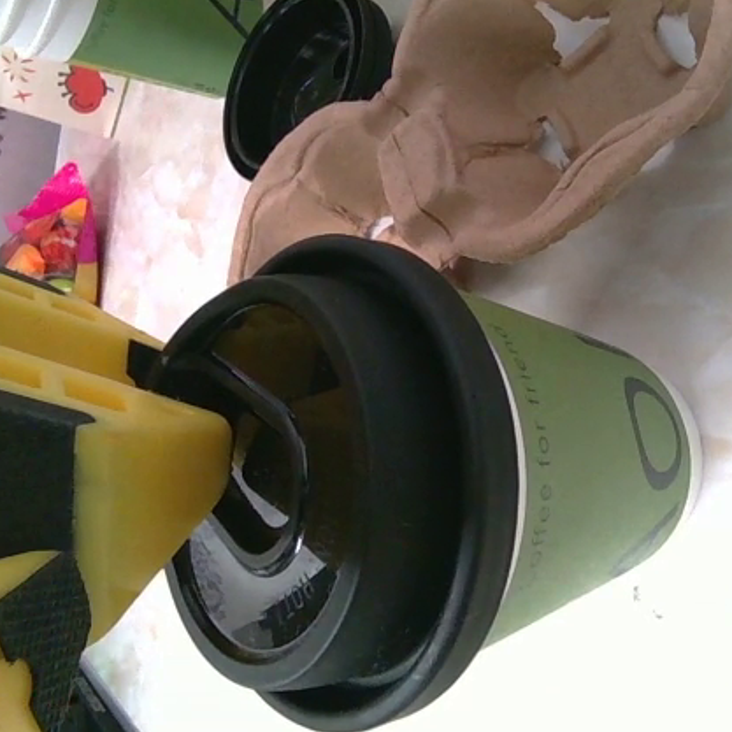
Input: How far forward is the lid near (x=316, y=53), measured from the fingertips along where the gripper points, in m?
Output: 0.264
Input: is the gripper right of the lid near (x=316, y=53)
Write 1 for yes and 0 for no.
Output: 1
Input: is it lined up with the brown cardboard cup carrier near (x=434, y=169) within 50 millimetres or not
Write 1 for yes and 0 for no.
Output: 1
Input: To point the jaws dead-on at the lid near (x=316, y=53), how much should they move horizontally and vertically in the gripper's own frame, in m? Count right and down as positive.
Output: -0.044, -0.048
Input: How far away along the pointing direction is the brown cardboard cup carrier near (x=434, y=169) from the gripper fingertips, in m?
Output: 0.140
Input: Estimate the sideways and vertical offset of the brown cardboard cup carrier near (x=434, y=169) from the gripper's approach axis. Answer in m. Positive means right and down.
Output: 0.005, -0.024
